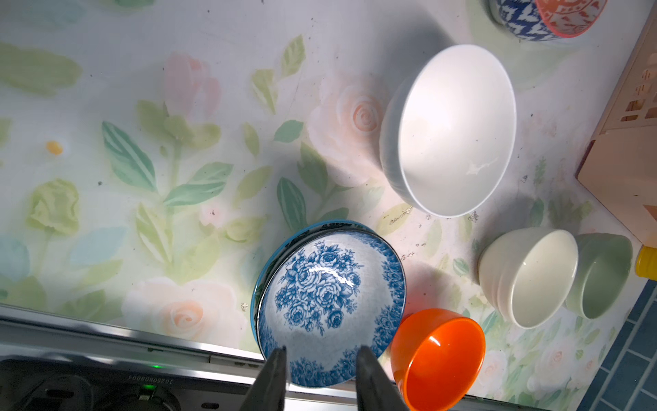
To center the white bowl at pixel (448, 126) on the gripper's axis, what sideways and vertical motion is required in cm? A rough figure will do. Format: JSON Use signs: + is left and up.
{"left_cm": -13, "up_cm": 6}
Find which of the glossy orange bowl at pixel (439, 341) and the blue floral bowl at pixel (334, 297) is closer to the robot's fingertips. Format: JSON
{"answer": "blue floral bowl"}
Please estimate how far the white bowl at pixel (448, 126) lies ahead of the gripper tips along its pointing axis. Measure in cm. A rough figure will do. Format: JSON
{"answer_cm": 18}
